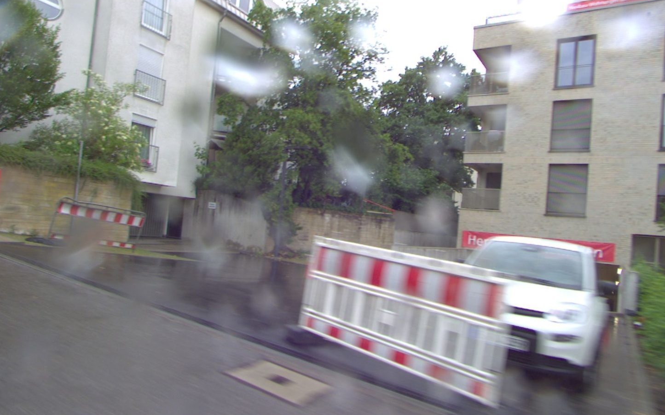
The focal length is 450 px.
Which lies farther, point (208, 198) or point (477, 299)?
point (208, 198)

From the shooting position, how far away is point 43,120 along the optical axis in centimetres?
1421

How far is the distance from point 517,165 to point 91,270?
18809mm

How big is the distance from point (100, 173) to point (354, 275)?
11.4 metres

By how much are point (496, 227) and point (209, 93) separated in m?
15.7

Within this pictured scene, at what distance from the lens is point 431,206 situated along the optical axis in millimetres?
29885

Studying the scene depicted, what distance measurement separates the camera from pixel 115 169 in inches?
545

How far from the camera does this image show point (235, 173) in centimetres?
2046

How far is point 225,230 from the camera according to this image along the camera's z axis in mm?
21182

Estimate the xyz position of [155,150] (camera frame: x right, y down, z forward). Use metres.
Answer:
(-7.54, -2.33, 19.18)

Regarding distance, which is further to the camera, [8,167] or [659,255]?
[659,255]

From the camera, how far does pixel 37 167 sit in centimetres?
1177

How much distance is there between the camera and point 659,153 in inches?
756

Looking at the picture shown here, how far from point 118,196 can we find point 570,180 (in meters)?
19.0

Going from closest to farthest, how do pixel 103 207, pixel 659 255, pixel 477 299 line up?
pixel 477 299, pixel 103 207, pixel 659 255

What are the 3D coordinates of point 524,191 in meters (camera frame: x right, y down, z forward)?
(9.16, -0.75, 21.86)

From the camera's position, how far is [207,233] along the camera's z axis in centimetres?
2182

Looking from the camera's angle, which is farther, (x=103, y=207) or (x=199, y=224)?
(x=199, y=224)

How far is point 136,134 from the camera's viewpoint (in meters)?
15.4

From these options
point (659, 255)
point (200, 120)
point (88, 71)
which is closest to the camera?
point (88, 71)

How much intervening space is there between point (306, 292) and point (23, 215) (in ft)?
40.7

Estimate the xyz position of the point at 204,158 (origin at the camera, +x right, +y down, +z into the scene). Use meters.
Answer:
(-6.03, -2.21, 21.27)

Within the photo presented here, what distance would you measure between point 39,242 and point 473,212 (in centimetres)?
1884
